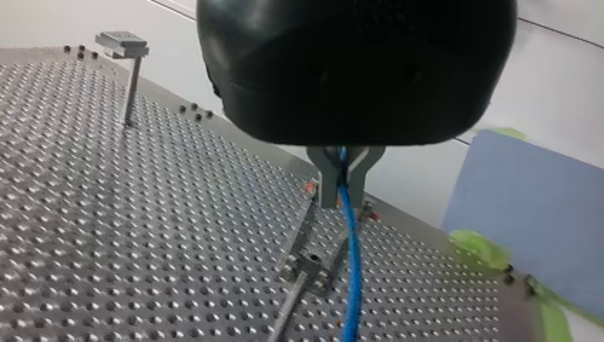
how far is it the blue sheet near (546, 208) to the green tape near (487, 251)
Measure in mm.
312mm

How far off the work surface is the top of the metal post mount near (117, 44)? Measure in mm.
115mm

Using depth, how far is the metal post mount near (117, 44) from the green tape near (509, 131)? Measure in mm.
857mm

